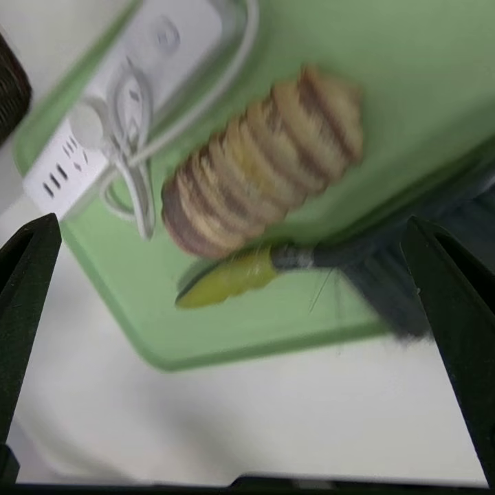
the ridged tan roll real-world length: 5.8 in
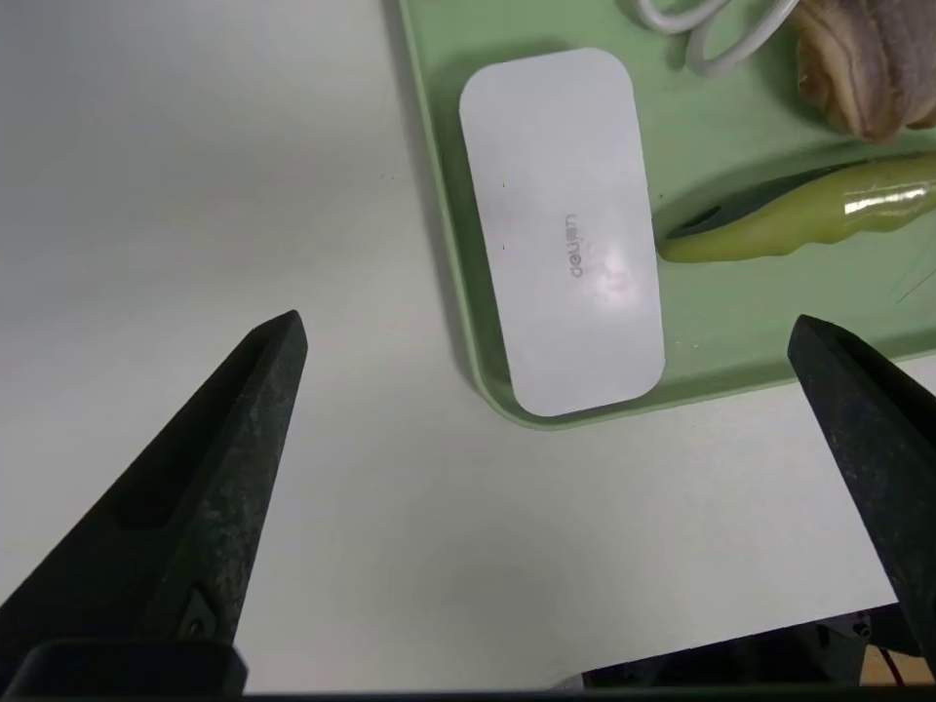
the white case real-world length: 5.0 in
